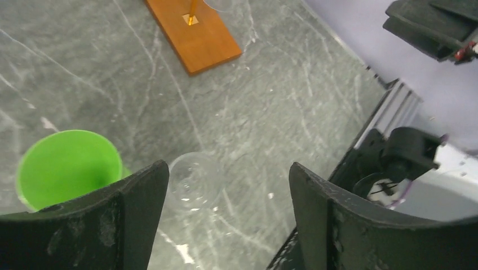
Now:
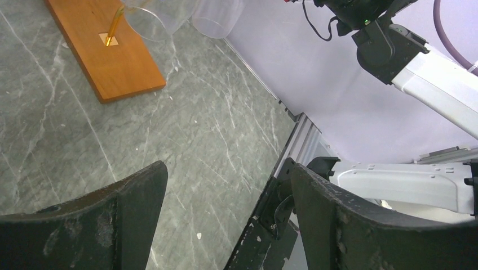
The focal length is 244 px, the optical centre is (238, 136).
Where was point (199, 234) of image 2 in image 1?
[271, 194]
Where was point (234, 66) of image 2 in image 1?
[313, 32]
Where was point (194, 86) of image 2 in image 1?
[270, 56]
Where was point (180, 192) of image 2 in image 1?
[254, 154]
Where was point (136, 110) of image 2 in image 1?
[216, 80]
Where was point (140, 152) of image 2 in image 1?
[219, 117]
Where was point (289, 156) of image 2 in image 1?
[375, 126]
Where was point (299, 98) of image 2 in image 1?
[392, 61]
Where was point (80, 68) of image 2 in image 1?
[172, 47]
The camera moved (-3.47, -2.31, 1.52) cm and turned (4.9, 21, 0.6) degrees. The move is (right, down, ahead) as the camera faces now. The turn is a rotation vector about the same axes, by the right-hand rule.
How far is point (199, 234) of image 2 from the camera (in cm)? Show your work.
Same point in image 1: (271, 194)
Lens distortion: small
Without the rotation = (271, 194) rotated by (-4.9, -21, -0.6) degrees = (181, 218)
Parallax in x = 181 − 199 = -18 px
Pixels from centre = 181 − 238 = -57 px
Depth = (focal length × move right − pixels from centre × move ahead) / parallax = (244 × (-3.47) − (-57) × 1.52) / (-18) = (-846.68 − (-86.64)) / (-18) = -760.04 / (-18) = 42.2 cm
